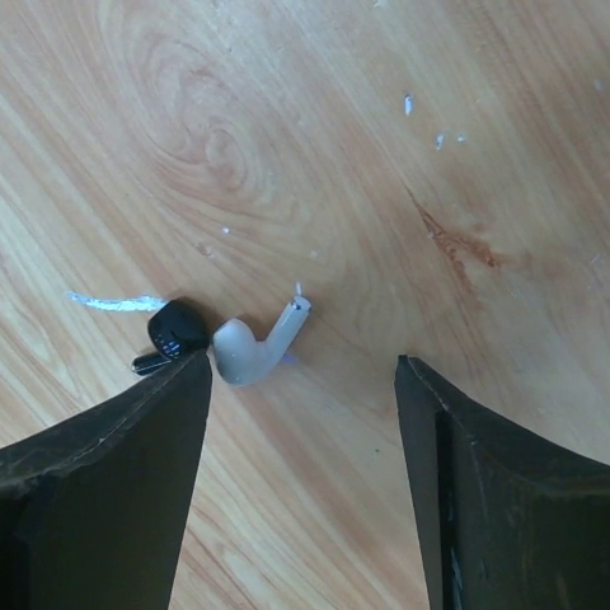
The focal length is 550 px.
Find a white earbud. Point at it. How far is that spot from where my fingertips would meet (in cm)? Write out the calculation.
Where the fingertips would meet: at (304, 368), depth ≈ 14.9 cm
White earbud: at (247, 356), depth ≈ 15.1 cm
Ahead = object depth - fingertip depth = 15.1 - 14.9 = 0.2 cm
Right of the fingertips ≈ -1.6 cm
Down from the fingertips ≈ -0.3 cm
Straight-line distance = √(ahead² + right² + down²) = √(0.2² + (-1.6)² + (-0.3)²) = 1.6 cm
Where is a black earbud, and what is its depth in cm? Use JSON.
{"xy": [179, 336], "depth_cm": 15.1}
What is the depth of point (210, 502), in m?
0.187
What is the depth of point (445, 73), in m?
0.120
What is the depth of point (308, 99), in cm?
12.8
